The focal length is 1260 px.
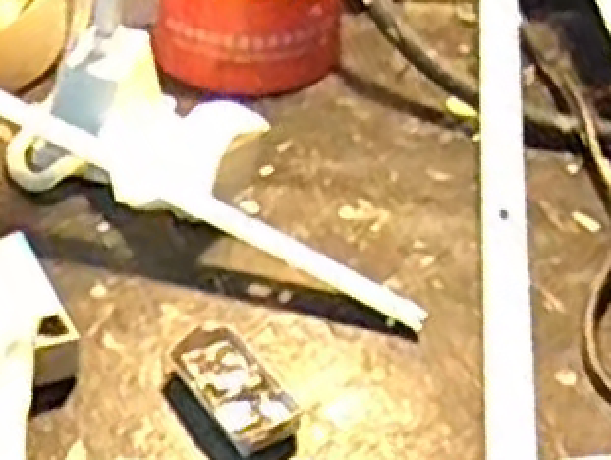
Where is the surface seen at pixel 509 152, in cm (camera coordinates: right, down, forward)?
(7.8, -2.9, 49.2)

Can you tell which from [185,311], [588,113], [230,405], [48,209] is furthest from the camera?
[588,113]

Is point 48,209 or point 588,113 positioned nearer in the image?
point 48,209

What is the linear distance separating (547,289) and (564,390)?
0.051 metres

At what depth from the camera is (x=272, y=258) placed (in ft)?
1.506

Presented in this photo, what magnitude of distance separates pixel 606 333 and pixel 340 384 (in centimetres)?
10.0

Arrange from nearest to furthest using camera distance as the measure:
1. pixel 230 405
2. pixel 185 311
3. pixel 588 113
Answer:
pixel 230 405 < pixel 185 311 < pixel 588 113

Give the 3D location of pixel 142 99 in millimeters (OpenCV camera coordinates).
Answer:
(-65, -52, 499)

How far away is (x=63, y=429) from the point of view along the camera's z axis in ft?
1.312

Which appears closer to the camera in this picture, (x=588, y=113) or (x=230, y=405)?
(x=230, y=405)

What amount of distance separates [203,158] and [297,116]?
92 mm

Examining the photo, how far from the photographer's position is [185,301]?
1.477 ft

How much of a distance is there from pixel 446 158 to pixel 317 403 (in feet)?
0.515

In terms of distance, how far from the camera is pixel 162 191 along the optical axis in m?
0.471

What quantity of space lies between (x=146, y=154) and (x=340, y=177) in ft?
0.282

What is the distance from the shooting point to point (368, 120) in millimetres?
557

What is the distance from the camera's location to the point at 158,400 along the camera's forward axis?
16.16 inches

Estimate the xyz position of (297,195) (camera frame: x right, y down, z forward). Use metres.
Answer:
(-0.003, -0.014, 0.508)

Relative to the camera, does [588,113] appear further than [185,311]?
Yes

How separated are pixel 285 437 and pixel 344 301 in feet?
0.234

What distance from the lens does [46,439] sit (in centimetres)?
39.7

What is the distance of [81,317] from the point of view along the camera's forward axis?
1.461 ft

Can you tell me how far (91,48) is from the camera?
0.502 meters
